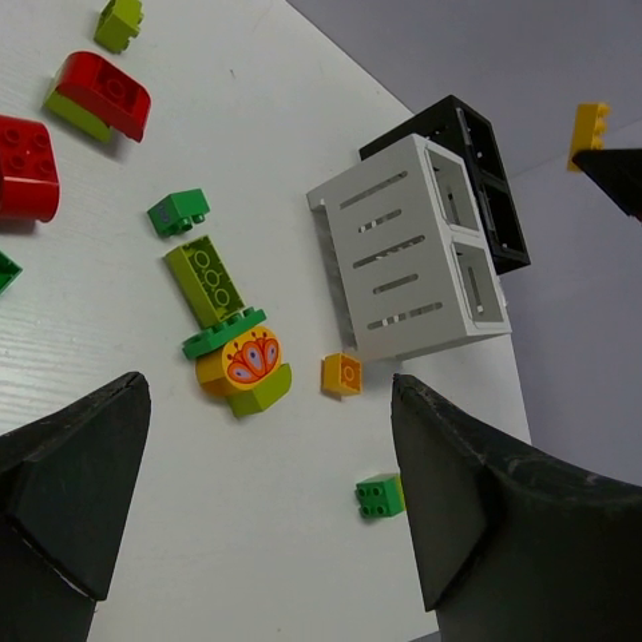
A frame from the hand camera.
(1) If the arm jogs its gripper a bit to the left in the camera image, does that move it away from or toward the small green brick at pixel 173,217?
Solution: toward
(2) To put the small green brick at pixel 173,217 at the image centre by sliding the object itself, should it move left or right?
Solution: right
(3) If each half of the frame held a separate inventory, which half's inventory, right or left, would be missing the white container at pixel 423,293?
Solution: left
